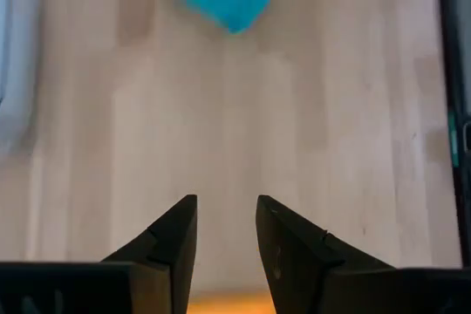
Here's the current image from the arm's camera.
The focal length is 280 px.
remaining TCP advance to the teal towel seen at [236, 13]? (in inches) 11.6 inches
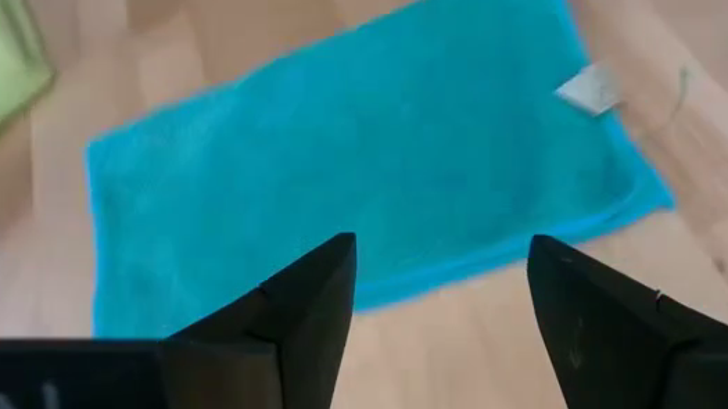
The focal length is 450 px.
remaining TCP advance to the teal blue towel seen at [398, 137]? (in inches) 4.6 inches
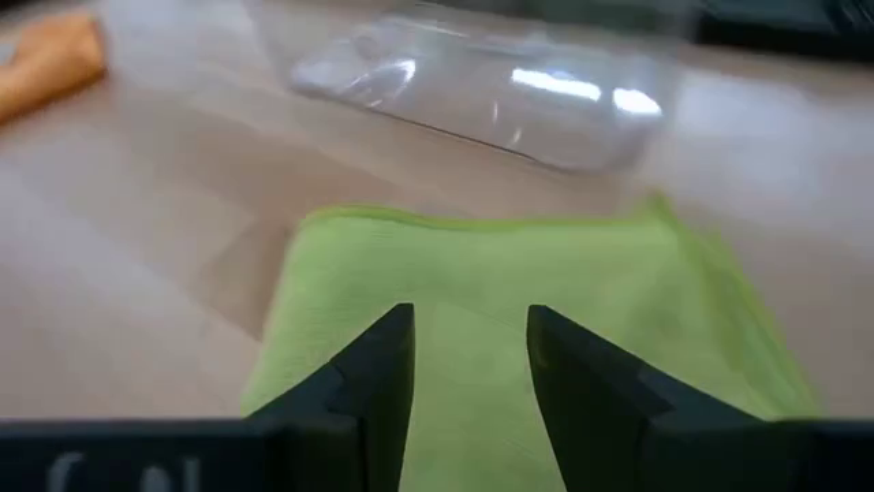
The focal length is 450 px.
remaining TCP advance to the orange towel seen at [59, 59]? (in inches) 9.5 inches
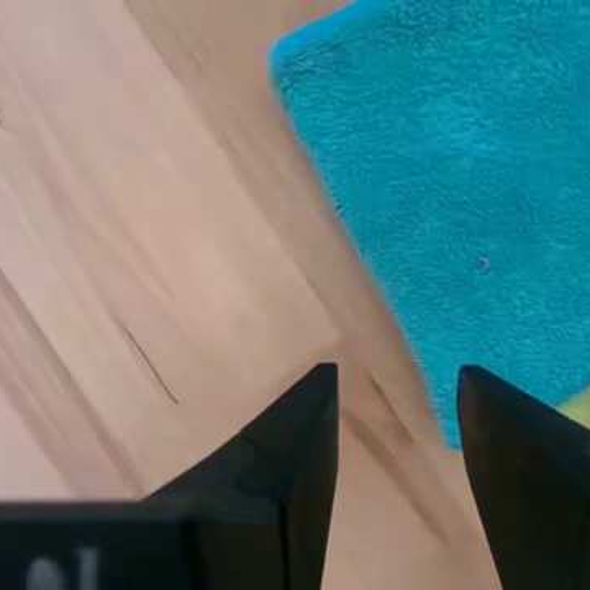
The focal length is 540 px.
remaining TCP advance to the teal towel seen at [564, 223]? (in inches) 3.3 inches
